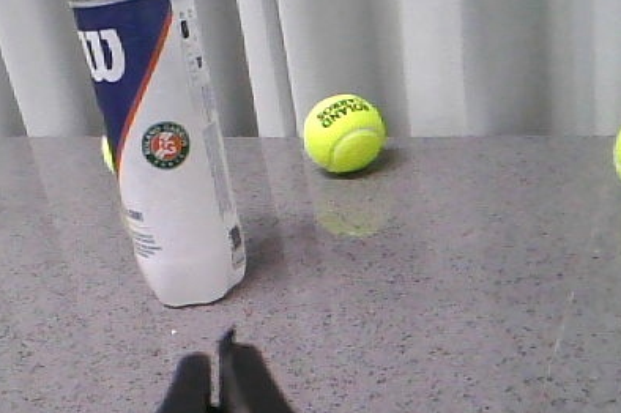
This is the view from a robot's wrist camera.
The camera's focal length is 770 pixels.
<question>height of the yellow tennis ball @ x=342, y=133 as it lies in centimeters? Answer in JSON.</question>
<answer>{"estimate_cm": 5.9}</answer>
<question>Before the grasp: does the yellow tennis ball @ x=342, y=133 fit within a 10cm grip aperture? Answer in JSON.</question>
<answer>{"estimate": true}</answer>
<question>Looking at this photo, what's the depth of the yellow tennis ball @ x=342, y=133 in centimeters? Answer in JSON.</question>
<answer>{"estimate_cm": 63.2}</answer>
